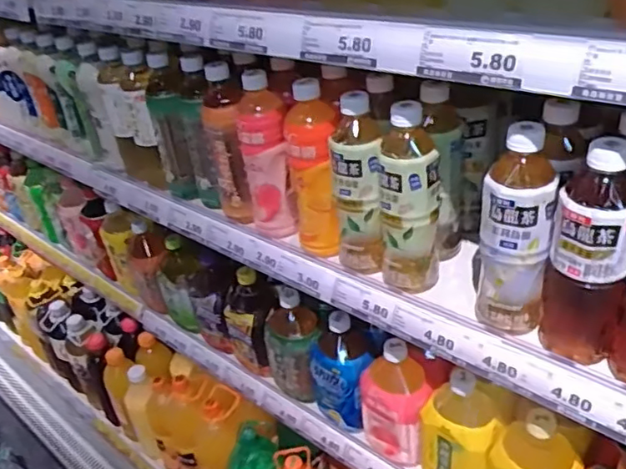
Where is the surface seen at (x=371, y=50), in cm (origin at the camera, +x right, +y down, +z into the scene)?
(5.1, -16.1, 50.1)

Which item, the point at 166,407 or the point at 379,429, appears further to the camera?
the point at 166,407

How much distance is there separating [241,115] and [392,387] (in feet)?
1.309

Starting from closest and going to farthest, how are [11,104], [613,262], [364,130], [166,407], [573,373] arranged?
[613,262] < [573,373] < [364,130] < [11,104] < [166,407]

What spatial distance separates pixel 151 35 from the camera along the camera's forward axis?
0.675 meters

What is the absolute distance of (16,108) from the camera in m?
1.066

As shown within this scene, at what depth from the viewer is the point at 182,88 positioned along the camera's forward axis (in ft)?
2.481

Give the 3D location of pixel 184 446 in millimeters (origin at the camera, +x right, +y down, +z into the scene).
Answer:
(-263, 434, 1175)

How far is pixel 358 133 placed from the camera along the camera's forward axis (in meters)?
0.594

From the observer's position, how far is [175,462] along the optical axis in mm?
1244

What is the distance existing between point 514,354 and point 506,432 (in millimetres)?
178

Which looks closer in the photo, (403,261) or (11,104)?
(403,261)

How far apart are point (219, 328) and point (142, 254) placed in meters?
0.235

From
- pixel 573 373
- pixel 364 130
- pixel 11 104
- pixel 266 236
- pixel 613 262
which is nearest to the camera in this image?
pixel 613 262

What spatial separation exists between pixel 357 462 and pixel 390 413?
0.477 feet

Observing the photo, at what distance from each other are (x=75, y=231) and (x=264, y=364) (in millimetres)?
590

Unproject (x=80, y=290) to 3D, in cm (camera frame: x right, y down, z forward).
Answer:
(-61.2, 14.8, 150.8)

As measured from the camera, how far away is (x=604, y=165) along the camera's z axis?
442mm

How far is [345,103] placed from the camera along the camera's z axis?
58.5 centimetres

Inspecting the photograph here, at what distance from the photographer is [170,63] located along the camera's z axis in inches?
30.81

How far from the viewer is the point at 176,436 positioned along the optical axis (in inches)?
46.86

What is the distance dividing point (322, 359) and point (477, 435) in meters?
0.240

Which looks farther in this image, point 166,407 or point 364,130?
point 166,407
